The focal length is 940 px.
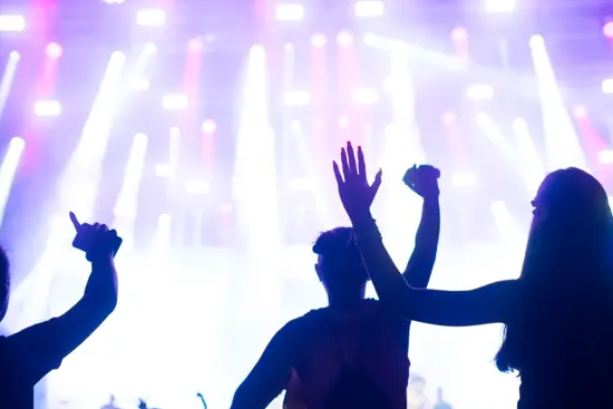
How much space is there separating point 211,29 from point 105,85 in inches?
107

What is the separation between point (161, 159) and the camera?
18.8 meters

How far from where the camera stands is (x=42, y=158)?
56.4 ft

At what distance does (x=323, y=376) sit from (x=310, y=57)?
14.3 meters

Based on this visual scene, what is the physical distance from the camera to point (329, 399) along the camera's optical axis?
2.55 m

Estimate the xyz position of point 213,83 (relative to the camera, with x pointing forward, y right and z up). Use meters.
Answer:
(17.32, -1.72, 2.24)

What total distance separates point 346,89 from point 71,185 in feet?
17.7

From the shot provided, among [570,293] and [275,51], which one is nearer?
[570,293]

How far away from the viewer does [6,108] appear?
638 inches

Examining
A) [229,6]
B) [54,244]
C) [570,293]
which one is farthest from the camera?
[54,244]

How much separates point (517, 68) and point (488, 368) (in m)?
5.52

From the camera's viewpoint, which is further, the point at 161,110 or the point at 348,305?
the point at 161,110

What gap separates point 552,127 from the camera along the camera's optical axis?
16.9 meters

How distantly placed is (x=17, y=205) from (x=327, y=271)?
15098 millimetres

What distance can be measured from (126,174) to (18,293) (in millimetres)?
3188

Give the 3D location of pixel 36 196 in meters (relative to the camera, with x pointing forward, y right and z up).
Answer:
(17.12, -4.94, 0.14)

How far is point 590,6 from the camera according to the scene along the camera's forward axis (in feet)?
46.7

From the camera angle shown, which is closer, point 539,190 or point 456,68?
point 539,190

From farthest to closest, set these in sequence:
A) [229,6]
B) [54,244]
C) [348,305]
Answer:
[54,244] → [229,6] → [348,305]

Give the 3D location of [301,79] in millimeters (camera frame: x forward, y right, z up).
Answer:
(17316, -93, 2303)

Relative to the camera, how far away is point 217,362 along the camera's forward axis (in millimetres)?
17905

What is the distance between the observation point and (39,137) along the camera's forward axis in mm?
17050

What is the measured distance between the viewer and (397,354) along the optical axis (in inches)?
104
